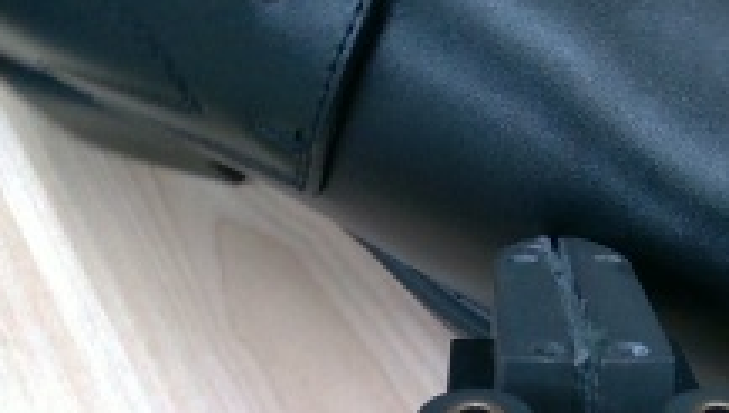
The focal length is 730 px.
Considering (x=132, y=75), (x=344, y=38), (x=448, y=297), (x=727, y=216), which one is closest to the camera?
(x=727, y=216)

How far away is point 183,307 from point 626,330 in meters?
0.136

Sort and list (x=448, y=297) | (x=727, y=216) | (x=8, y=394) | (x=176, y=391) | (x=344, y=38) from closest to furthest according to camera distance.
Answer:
(x=727, y=216)
(x=344, y=38)
(x=448, y=297)
(x=176, y=391)
(x=8, y=394)

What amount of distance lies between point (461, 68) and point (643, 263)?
0.036 metres

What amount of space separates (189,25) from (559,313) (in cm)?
7.3

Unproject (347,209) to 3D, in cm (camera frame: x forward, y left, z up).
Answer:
(14.5, 0.3, -0.1)

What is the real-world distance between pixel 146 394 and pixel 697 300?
0.136 meters

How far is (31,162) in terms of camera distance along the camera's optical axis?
0.239 metres

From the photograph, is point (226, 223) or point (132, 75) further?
point (226, 223)

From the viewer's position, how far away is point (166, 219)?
0.677 ft

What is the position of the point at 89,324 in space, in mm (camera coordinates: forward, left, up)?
(199, 69, -31)

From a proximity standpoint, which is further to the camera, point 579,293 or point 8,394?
point 8,394

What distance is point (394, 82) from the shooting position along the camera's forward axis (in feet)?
0.349

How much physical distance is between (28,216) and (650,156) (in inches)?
7.51

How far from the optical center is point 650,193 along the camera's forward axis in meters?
0.089

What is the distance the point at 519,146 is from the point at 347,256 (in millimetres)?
85

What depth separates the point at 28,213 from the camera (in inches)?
9.01

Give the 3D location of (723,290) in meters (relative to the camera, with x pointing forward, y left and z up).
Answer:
(0.086, -0.045, -0.010)

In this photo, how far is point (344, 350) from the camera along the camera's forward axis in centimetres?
16.5

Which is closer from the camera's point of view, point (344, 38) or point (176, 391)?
point (344, 38)

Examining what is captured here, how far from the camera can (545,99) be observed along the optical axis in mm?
96

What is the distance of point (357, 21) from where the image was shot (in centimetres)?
10.5

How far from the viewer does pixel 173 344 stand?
185 millimetres
